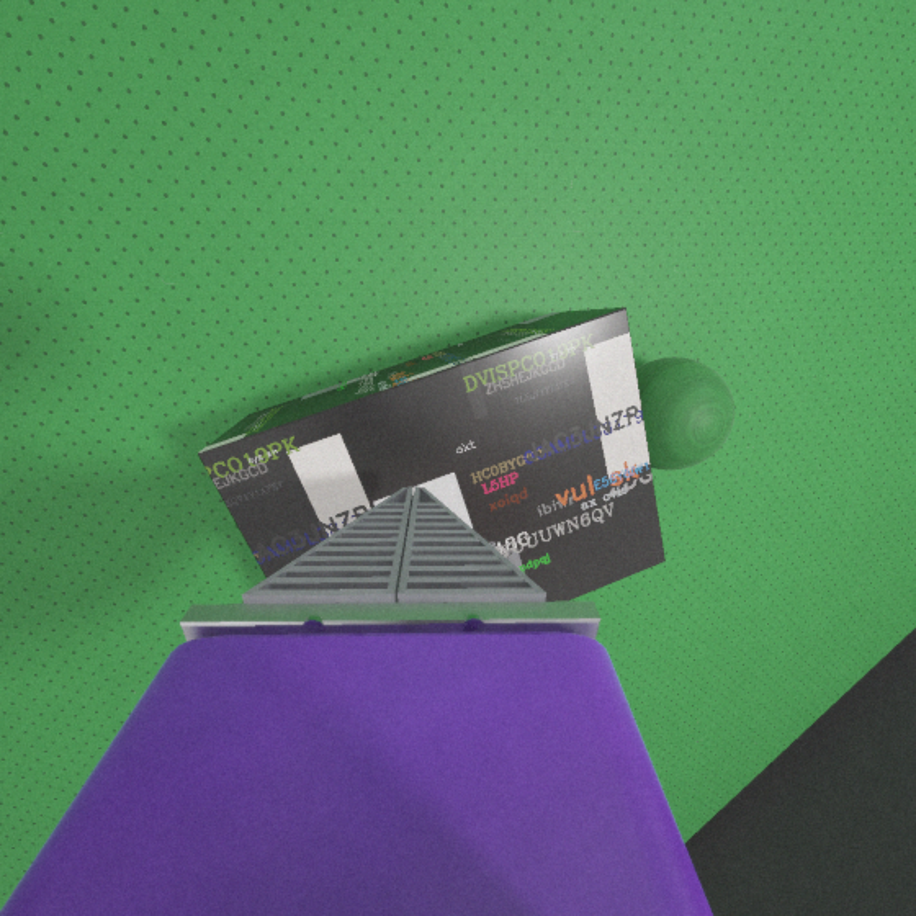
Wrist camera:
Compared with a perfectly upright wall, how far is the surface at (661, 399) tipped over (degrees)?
39
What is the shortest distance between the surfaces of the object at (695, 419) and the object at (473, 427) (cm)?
1.1
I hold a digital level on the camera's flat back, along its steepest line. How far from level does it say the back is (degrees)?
21
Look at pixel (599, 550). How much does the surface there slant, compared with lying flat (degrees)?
0
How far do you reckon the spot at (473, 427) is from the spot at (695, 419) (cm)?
12.3
